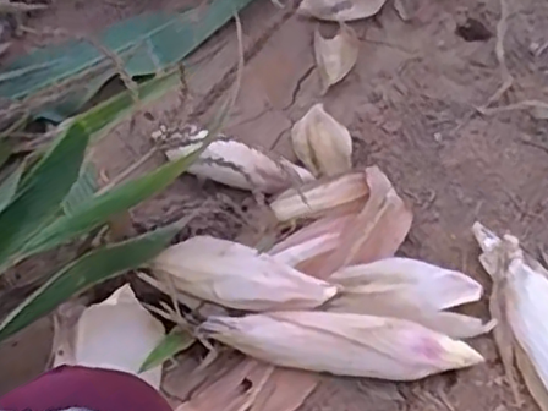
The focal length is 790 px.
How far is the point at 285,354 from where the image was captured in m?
0.82

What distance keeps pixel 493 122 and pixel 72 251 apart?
1.878 feet

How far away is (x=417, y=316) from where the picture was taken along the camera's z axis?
856 millimetres

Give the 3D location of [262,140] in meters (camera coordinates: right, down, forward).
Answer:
(-0.017, -0.091, 1.095)

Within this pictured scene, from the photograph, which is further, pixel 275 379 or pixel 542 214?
pixel 542 214

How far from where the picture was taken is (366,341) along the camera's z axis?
0.80 meters

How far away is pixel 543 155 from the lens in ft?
3.36

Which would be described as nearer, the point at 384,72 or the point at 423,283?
the point at 423,283

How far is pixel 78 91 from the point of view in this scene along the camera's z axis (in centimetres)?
99.5

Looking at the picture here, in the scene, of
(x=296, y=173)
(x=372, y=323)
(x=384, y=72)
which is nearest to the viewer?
(x=372, y=323)

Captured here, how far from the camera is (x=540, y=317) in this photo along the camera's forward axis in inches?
31.82

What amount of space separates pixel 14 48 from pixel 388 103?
0.55m

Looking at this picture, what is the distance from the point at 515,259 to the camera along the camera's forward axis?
0.89m

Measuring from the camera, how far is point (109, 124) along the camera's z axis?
0.78 m

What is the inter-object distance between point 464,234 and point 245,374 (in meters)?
0.31

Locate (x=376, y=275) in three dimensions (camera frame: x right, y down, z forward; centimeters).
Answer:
(10.9, 7.5, 85.7)

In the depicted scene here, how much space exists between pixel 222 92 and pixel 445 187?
1.185 ft

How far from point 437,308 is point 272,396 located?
199 millimetres

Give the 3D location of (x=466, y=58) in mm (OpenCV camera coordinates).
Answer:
(281, -216, 1157)

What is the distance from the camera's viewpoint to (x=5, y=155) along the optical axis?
95.2 cm

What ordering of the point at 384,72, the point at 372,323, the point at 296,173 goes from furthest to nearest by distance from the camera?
the point at 384,72
the point at 296,173
the point at 372,323

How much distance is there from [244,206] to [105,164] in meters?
0.26

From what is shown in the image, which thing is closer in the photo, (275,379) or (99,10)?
(275,379)
